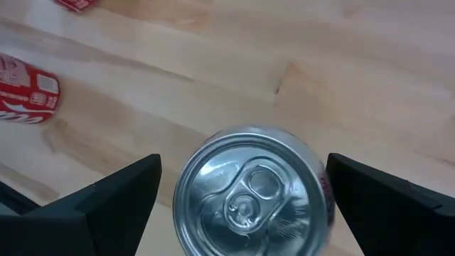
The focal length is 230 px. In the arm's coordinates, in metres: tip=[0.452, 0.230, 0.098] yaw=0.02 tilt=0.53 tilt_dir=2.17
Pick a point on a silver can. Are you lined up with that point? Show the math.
Silver can: pixel (253, 199)
Where the gripper would land: (249, 167)
Offset right in the picture ≈ 0.007 m
Offset up in the picture ≈ -0.009 m
Picture right, in the arm's axes = (cos(yaw), sin(yaw)) = (cos(0.02), sin(0.02)) = (1.000, 0.020)
Picture up, in the arm's axes = (-sin(yaw), cos(yaw)) = (-0.020, 1.000)
Move = offset right × picture right + offset up × picture up = 0.007 × (1.000, 0.020) + (-0.009) × (-0.020, 1.000) = (0.007, -0.009) m
Goal = tip + move = (0.452, 0.230) + (0.007, -0.009) = (0.459, 0.221) m
Length of the move = √(0.007² + (-0.009)²) = 0.011 m
Lined up (within 0.02 m)? 0.011 < 0.02, so yes
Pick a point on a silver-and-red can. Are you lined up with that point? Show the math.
Silver-and-red can: pixel (30, 92)
Where the gripper would land: (249, 167)
Offset right in the picture ≈ -0.231 m
Offset up in the picture ≈ 0.063 m
Picture right, in the arm's axes = (cos(yaw), sin(yaw)) = (cos(0.02), sin(0.02)) = (1.000, 0.020)
Picture up, in the arm's axes = (-sin(yaw), cos(yaw)) = (-0.020, 1.000)
Move = offset right × picture right + offset up × picture up = -0.231 × (1.000, 0.020) + 0.063 × (-0.020, 1.000) = (-0.232, 0.058) m
Goal = tip + move = (0.452, 0.230) + (-0.232, 0.058) = (0.220, 0.288) m
Length of the move = √((-0.232)² + 0.058²) = 0.239 m
Lined up (within 0.02 m)? 0.239 ≥ 0.02, so no
